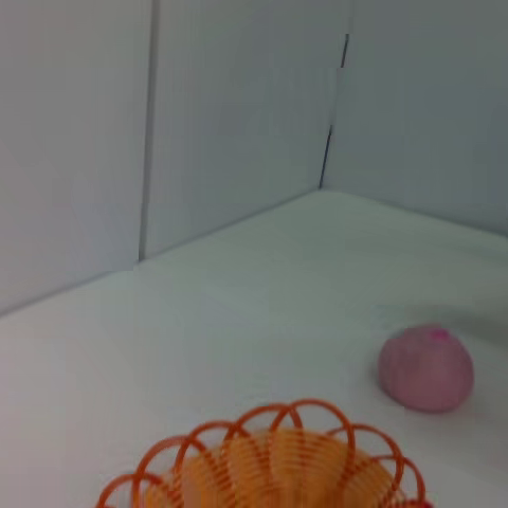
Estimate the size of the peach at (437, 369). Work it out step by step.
Actual size ≈ 6.5 cm
Opposite edges: (377, 369), (473, 369)
Apparent size = 473 - 377 = 96 px
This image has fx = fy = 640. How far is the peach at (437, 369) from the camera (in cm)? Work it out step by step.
Distance = focal length × actual size / apparent size = 640 × 6.5 / 96 = 43.3 cm
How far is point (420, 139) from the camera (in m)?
0.856
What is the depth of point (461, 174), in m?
0.846
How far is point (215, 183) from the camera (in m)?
0.675
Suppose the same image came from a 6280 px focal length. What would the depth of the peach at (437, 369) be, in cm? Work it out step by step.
Distance = focal length × actual size / apparent size = 6280 × 6.5 / 96 = 425.2 cm
